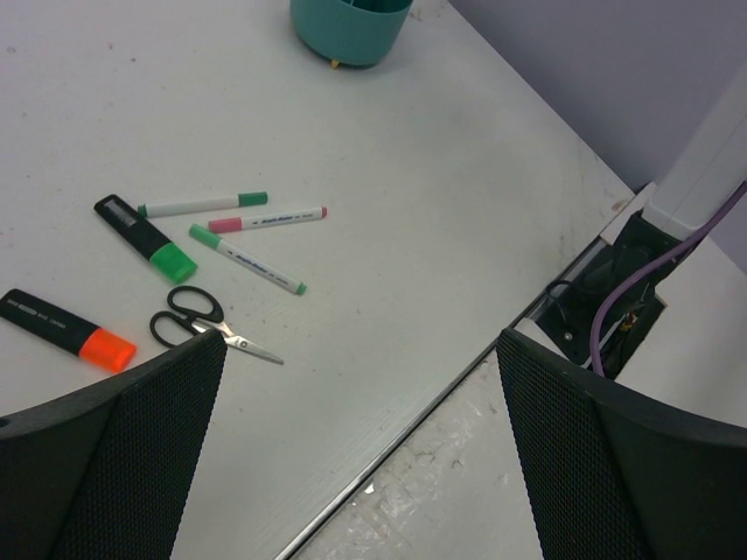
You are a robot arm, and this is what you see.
Input: Hooking the black-handled scissors and towing it leftward across the picture would take it which way, toward the centre or away from the centre?
Output: Away from the centre
Input: Gripper's leading side when heading for the pink cap @ column 231, row 224, camera view: left or right?
Output: Left
Input: Which of the black-handled scissors or the pink cap @ column 231, row 224 has the larger y coordinate if y increases upward in the image?
Output: The pink cap
Input: If the black-handled scissors swapped spots with whatever lies at the centre of the frame, would the black-handled scissors head right or left?
Output: Right
Input: If the photo is cropped starting at the upper edge, would the black-handled scissors be removed before the pink cap @ column 231, row 224?
Output: No
